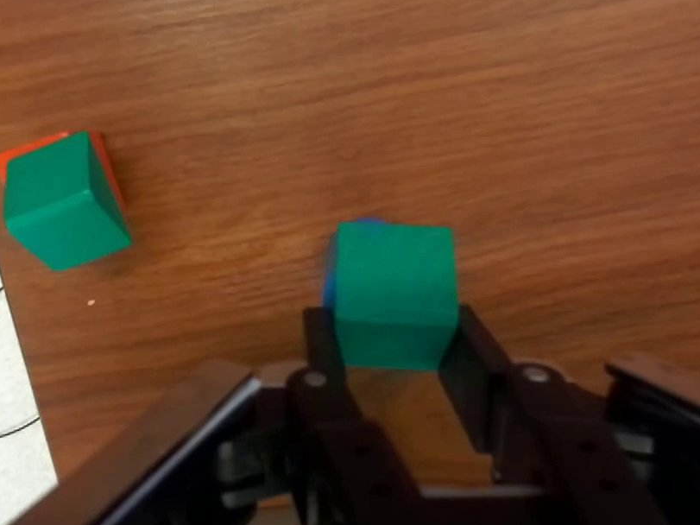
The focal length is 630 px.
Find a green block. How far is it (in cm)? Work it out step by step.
Position in the image: (396, 270)
Endpoints: (387, 369), (395, 223)
Span in the image = √((395 − 387)² + (369 − 223)²) = 146 px
Actual span ≈ 4.1 cm
Depth = focal length × actual span ÷ span in the image = 630 × 4.1 ÷ 146 = 17.7 cm
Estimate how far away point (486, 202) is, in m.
0.24
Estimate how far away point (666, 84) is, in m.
0.22
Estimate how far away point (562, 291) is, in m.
0.24
